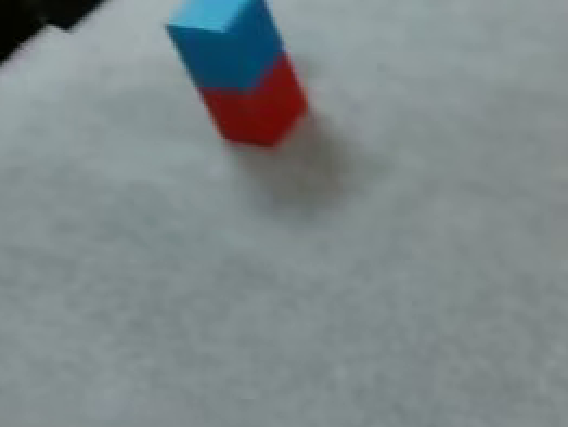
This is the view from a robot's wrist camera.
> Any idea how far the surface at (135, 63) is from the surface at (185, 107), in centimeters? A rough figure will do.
7 cm
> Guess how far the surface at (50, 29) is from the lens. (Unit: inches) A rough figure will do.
36 in
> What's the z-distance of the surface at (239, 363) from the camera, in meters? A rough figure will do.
0.61 m
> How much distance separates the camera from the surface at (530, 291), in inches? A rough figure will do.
23 in
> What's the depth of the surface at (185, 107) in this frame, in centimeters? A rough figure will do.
79 cm
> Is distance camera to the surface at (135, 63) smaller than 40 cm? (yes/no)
no
